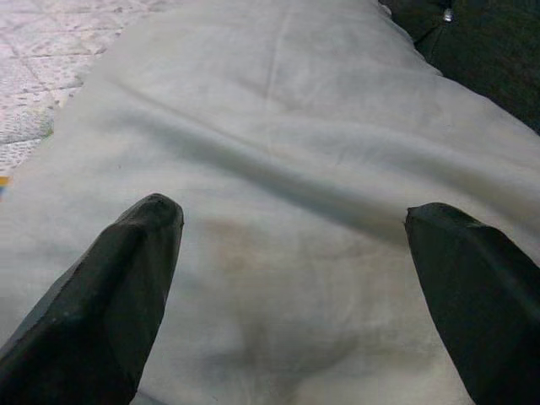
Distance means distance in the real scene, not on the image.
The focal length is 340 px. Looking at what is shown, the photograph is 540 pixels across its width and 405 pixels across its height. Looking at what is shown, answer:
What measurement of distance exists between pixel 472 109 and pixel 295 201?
11.6 cm

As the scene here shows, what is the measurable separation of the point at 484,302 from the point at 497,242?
1.2 centimetres

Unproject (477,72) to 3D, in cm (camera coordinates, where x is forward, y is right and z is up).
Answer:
(27.7, 16.9, 10.3)

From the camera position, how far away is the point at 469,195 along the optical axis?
0.122 meters

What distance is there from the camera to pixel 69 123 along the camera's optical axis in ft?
0.662

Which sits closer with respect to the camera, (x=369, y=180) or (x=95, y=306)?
(x=95, y=306)

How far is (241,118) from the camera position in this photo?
15.9 cm

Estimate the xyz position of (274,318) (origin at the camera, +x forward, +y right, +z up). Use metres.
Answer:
(0.132, 0.002, -0.046)

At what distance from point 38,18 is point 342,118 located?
0.670 metres

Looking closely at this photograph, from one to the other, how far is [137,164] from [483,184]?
14.3 cm

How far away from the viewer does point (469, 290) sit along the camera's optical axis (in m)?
0.072

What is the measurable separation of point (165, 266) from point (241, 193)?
58 mm

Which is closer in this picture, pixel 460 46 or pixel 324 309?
pixel 324 309

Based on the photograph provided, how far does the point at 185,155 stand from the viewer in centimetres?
15.3

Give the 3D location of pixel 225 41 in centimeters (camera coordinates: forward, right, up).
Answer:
(21.8, -2.8, 10.0)

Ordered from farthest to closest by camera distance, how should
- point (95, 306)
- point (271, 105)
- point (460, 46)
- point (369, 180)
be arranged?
point (460, 46) → point (271, 105) → point (369, 180) → point (95, 306)

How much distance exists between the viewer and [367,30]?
24.9cm

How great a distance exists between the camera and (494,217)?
119 mm

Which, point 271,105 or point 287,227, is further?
point 271,105

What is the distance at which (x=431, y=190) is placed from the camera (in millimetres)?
123

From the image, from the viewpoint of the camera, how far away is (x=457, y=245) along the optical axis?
7.6 centimetres

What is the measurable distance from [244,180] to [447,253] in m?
0.084

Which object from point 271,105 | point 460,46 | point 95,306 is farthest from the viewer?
point 460,46
